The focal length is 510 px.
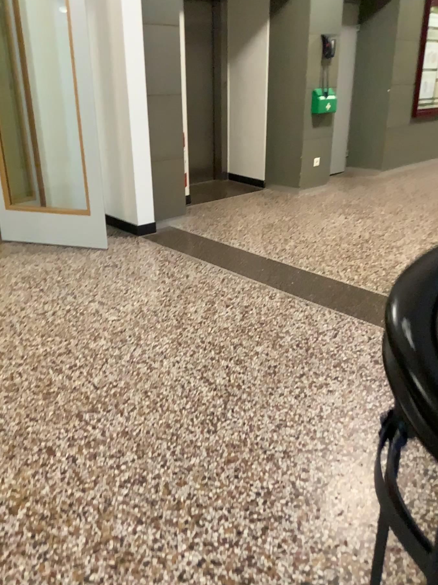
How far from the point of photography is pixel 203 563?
57.1 inches

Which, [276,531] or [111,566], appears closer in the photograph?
[111,566]

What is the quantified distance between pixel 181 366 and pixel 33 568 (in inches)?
43.8

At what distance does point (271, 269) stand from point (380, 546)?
2.88 metres

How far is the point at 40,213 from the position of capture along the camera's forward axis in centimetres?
401

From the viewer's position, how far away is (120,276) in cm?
347

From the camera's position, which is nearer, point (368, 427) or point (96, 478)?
point (96, 478)

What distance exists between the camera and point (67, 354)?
253 centimetres

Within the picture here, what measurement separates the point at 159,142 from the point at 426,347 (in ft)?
13.3

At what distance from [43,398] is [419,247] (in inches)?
116

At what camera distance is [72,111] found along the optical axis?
11.7 ft

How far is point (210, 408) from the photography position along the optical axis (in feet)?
6.96

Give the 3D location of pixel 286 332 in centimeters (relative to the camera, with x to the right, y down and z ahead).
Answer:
(35, 21, 272)

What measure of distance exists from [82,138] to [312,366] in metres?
2.37

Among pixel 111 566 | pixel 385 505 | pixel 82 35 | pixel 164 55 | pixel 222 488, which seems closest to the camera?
pixel 385 505

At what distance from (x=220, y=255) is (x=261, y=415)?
6.44 ft

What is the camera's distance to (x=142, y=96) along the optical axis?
13.1 feet

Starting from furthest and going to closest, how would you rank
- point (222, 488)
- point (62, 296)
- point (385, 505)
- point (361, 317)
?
point (62, 296) → point (361, 317) → point (222, 488) → point (385, 505)

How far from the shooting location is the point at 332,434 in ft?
6.39

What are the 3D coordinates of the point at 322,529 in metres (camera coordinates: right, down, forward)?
(0.31, 0.71, 1.55)

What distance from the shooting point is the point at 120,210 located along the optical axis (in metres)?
4.33

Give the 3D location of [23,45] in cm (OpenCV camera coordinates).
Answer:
(-145, -183, 381)

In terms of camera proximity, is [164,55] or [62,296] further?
[164,55]
